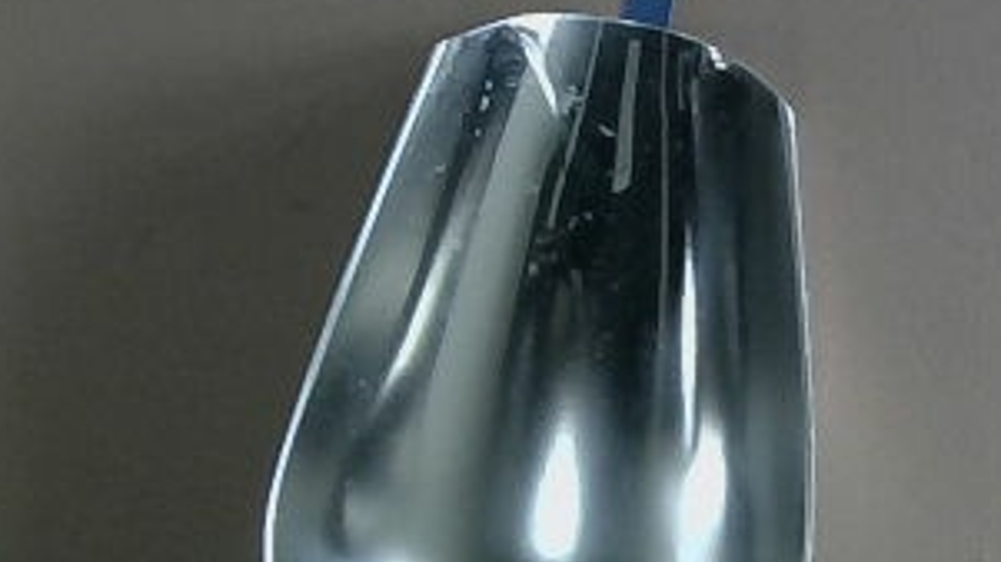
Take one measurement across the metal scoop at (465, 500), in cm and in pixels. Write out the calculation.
True size ≈ 9.9 cm
Opposite edges: (271, 500), (809, 500)
Size in the image = 809 - 271 = 538 px
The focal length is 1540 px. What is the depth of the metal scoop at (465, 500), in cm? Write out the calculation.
Depth = focal length · true size / size in the image = 1540 · 9.9 / 538 = 28.3 cm
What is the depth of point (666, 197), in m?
0.30
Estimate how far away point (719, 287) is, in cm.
30.0
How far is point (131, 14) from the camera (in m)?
0.31
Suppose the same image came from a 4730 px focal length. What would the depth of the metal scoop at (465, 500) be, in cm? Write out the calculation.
Depth = focal length · true size / size in the image = 4730 · 9.9 / 538 = 87.0 cm
